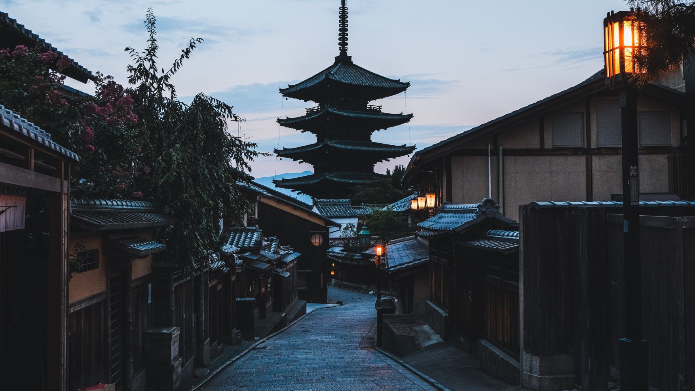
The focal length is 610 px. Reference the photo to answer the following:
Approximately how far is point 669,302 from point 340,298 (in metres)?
37.7

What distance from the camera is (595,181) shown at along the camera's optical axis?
18705 millimetres

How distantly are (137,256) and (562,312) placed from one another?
23.7 feet

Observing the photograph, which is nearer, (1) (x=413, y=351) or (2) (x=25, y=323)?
(2) (x=25, y=323)

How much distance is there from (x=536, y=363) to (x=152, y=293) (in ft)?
27.0

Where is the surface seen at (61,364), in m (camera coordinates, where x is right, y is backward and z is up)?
(-3.34, -7.08, -1.97)

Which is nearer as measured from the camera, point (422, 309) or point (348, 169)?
point (422, 309)

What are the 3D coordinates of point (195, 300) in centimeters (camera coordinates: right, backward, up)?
(-408, -1630, -282)

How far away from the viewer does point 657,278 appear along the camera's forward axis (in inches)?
327

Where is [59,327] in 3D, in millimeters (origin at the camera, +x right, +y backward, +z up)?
(-3399, -7154, -1560)

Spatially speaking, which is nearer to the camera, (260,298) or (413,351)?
(413,351)

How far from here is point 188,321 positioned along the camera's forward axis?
50.6ft

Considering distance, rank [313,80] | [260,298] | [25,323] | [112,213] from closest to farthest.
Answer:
1. [25,323]
2. [112,213]
3. [260,298]
4. [313,80]

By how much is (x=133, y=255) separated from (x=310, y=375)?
5826mm

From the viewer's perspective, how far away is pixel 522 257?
10.5 metres

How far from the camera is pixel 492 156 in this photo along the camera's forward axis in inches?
734

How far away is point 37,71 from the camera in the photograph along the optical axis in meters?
9.69

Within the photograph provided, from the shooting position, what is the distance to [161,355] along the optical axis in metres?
12.7

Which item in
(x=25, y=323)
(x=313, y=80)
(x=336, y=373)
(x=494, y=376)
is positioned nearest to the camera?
(x=25, y=323)

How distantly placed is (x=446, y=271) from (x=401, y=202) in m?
32.4

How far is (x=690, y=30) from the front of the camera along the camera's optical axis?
750 cm

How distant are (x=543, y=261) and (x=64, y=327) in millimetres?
7263

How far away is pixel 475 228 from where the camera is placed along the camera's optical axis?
14.4 m
